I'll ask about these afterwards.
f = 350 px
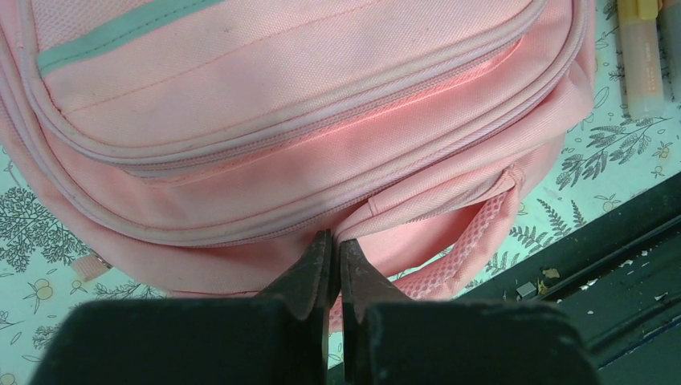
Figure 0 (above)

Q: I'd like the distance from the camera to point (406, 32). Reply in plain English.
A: Point (406, 32) sits 0.116 m from the camera.
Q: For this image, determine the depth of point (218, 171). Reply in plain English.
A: Relative to the camera, point (218, 171) sits at a depth of 0.133 m.
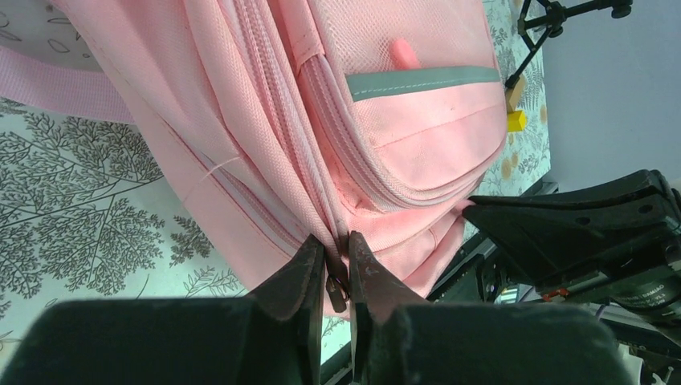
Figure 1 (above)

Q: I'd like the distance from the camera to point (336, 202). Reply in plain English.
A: From where the picture was taken, point (336, 202) is about 0.124 m away.
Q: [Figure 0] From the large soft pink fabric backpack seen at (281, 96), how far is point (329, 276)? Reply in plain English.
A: Measured in 3D, the distance from the large soft pink fabric backpack seen at (281, 96) to point (329, 276) is 0.066 m.
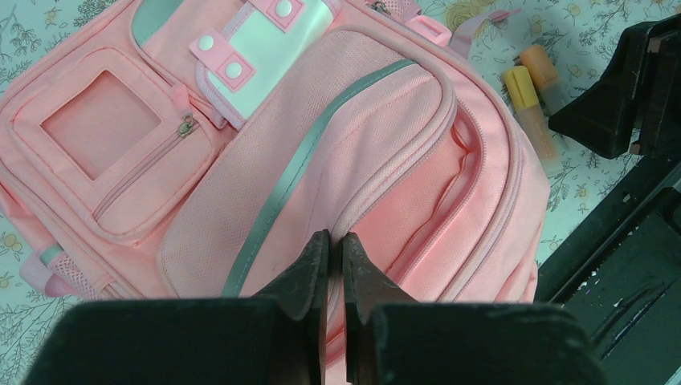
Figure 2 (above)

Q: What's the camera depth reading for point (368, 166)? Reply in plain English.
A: Point (368, 166) has a depth from the camera of 0.148 m.
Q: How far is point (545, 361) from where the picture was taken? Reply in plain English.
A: The camera sees point (545, 361) at a depth of 0.030 m.
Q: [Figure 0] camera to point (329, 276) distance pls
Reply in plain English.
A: The depth of point (329, 276) is 0.100 m.
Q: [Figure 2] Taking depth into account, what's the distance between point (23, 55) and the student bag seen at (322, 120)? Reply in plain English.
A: The distance from point (23, 55) to the student bag seen at (322, 120) is 0.392 m.
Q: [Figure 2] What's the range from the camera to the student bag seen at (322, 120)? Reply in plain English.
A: The estimated depth of the student bag seen at (322, 120) from the camera is 0.178 m.
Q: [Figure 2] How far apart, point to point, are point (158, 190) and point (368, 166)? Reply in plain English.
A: Measured point to point, point (158, 190) and point (368, 166) are 0.176 m apart.
